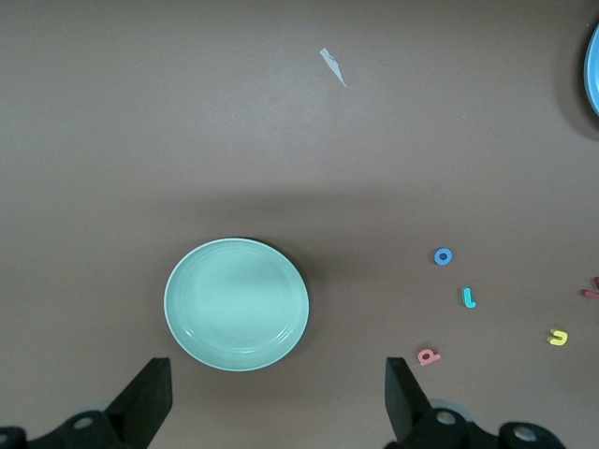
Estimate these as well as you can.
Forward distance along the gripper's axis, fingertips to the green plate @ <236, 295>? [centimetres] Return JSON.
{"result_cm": 34.5}

